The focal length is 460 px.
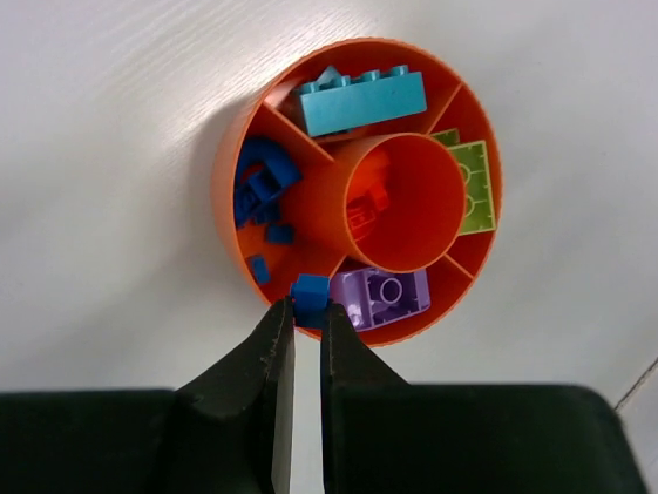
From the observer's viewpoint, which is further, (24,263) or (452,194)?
(24,263)

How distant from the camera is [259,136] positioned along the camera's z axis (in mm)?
236

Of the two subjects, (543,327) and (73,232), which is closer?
(73,232)

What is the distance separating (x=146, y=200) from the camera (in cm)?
27.1

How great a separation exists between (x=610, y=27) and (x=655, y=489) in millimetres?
489

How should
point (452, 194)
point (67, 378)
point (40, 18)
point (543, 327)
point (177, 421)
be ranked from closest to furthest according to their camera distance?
point (177, 421), point (452, 194), point (40, 18), point (67, 378), point (543, 327)

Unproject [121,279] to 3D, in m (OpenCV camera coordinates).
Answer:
(-0.124, 0.020, 0.273)

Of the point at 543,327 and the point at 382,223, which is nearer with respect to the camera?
the point at 382,223

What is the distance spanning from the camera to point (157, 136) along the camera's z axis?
26.8 cm

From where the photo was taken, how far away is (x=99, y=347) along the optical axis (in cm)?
27.4

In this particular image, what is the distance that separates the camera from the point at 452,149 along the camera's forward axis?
23.8 cm

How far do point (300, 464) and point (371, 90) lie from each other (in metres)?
0.266

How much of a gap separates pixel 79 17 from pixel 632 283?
50.0 centimetres

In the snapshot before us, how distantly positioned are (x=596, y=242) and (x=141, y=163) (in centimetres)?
38.6

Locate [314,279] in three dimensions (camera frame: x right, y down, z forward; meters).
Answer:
(-0.005, 0.011, 0.148)

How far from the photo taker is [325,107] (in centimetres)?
21.1

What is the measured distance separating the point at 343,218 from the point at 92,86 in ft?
0.546

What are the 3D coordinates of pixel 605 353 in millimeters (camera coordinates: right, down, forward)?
(272, 105, 445)

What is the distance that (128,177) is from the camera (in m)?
0.266

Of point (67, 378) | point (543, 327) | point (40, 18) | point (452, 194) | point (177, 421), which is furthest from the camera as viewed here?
point (543, 327)

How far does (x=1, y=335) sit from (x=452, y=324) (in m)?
0.305

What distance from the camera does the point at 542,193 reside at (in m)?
0.383

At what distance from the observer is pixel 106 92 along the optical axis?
255 mm
